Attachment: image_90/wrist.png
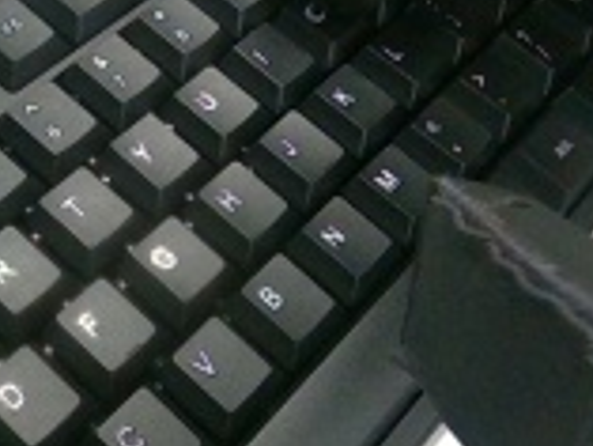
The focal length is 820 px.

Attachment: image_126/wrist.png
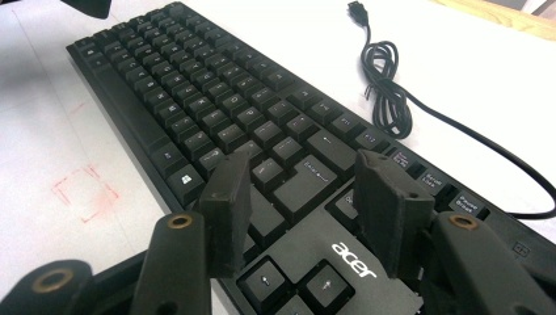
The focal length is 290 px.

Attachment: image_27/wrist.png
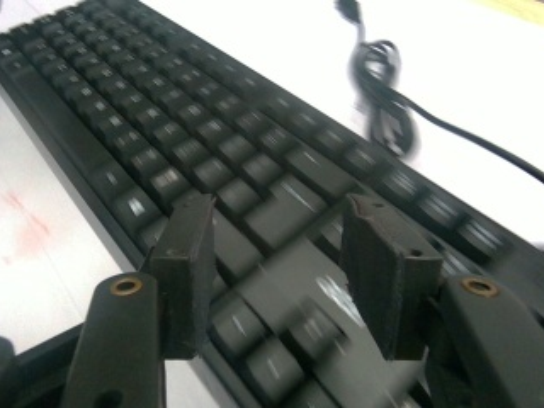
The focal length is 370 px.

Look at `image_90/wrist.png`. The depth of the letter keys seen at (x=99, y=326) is 13.8 centimetres.
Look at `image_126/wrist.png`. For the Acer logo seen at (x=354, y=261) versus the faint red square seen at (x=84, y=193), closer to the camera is the Acer logo.
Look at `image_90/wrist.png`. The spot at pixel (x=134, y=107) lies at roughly 16.7 centimetres from the camera.
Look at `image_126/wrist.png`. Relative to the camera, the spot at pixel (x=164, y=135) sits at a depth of 18.5 centimetres.
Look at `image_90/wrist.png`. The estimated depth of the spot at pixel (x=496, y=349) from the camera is 9.5 centimetres.
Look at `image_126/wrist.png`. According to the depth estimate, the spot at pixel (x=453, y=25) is 30.3 centimetres from the camera.
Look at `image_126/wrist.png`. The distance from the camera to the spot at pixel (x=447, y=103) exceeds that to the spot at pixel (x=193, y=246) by 16.4 centimetres.
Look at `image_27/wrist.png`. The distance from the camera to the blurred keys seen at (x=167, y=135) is 19.2 centimetres.
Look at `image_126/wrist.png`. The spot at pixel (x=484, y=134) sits 20.3 centimetres from the camera.
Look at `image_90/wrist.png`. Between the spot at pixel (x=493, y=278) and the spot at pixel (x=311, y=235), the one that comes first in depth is the spot at pixel (x=493, y=278).
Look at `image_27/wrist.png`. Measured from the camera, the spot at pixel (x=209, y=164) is 18.0 centimetres away.
